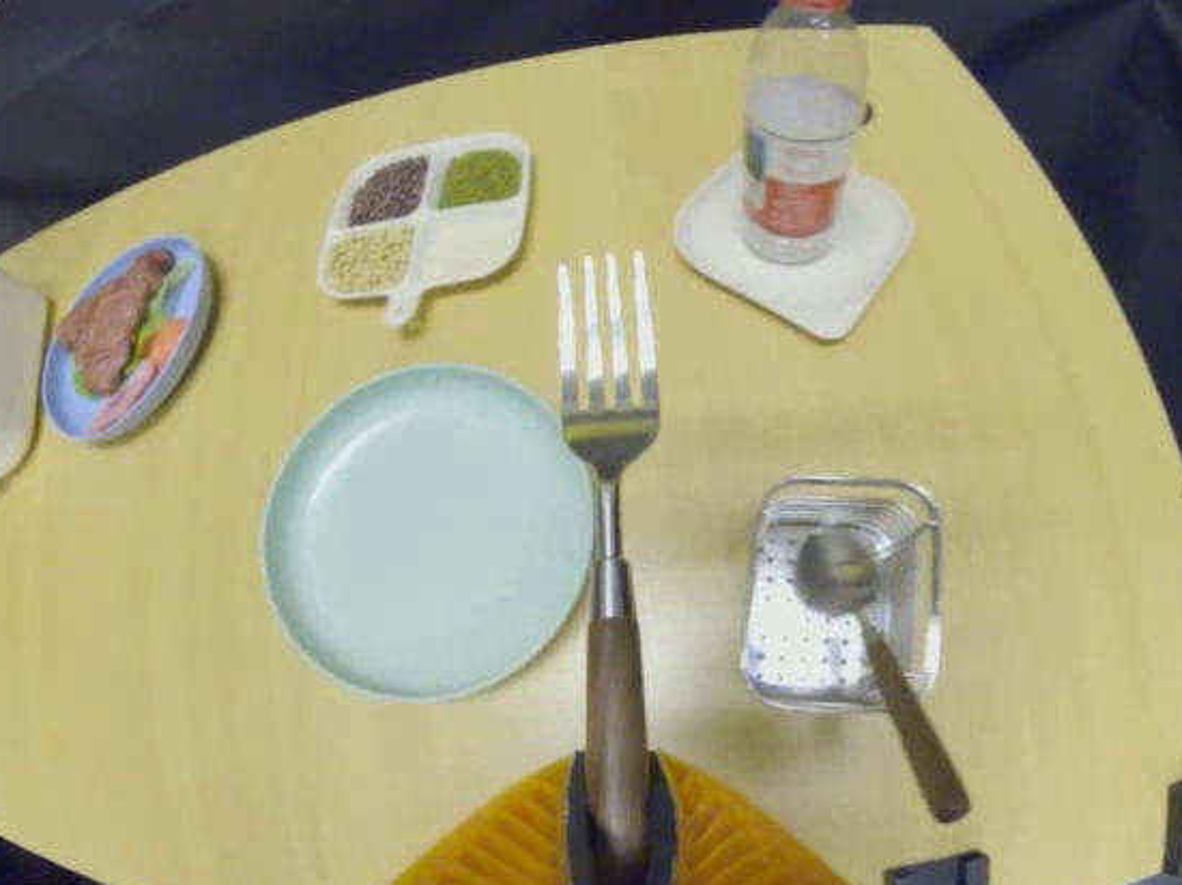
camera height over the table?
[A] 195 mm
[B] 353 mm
B
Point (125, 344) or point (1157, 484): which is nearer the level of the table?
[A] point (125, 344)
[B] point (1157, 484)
B
